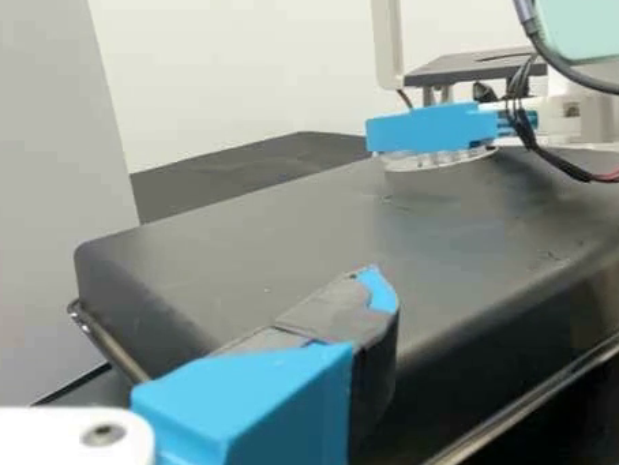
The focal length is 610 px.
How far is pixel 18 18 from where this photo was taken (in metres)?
0.396

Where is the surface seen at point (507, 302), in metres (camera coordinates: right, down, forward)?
(0.083, 0.029, 0.261)

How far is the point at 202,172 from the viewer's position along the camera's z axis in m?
1.130

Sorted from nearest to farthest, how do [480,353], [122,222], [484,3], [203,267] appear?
[480,353]
[203,267]
[122,222]
[484,3]

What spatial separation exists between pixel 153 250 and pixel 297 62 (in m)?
1.065

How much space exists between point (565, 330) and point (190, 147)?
1.085 m

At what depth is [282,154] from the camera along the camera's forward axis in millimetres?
1185

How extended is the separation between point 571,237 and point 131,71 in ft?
3.332

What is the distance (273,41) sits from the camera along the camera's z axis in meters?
1.361

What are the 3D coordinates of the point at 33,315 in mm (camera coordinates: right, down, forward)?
(-199, 60, 436)

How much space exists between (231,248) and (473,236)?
140mm

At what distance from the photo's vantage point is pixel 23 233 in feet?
1.385

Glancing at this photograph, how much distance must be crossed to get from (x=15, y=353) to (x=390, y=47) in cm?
47.7

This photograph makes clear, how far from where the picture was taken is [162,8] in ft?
3.852

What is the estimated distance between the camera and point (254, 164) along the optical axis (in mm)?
1136

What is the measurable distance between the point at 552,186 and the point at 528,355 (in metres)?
0.172

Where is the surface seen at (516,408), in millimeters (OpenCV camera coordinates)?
(83, 71, 254)

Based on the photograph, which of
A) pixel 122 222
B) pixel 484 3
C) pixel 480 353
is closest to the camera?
pixel 480 353

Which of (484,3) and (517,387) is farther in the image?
(484,3)

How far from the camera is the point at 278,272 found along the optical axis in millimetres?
323

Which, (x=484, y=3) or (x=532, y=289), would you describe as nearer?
(x=532, y=289)

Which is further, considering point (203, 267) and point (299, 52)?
point (299, 52)

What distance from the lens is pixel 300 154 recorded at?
3.809 feet
